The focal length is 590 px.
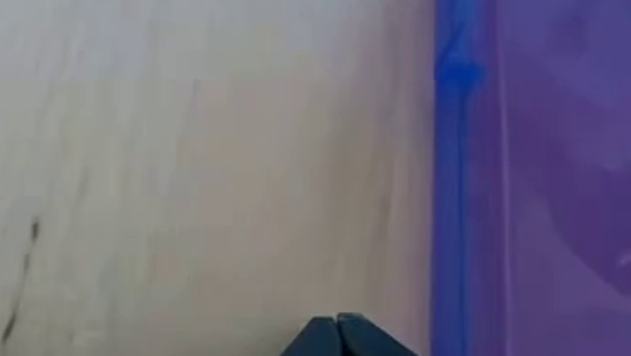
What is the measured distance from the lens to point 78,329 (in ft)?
0.299

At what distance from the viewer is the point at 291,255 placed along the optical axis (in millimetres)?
115

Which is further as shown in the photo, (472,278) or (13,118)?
(472,278)

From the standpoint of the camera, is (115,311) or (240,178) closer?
(115,311)

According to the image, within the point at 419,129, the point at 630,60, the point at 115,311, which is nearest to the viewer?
the point at 115,311

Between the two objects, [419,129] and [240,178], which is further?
[419,129]

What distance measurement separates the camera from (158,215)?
105 millimetres

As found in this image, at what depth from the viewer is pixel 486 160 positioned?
14.9 centimetres

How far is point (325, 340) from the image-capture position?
0.091 m

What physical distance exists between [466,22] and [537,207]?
5.3cm

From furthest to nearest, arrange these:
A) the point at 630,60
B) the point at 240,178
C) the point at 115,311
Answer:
the point at 630,60
the point at 240,178
the point at 115,311

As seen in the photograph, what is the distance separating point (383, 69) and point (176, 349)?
8.3 cm

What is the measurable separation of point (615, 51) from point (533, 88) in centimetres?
3.6

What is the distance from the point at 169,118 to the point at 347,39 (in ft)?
0.168

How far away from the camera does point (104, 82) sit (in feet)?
0.363

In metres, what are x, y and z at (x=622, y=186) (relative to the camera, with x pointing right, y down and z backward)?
(0.081, 0.003, -0.163)

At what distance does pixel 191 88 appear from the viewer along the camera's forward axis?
0.391 ft

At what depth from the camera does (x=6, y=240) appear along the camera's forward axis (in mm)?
91

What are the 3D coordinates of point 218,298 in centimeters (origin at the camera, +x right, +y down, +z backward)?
(-1.8, 2.2, -10.4)

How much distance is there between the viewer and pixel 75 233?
0.318 ft

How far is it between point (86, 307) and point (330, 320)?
0.137ft

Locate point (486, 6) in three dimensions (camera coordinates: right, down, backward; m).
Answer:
(0.046, -0.046, -0.170)

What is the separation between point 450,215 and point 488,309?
0.075 ft
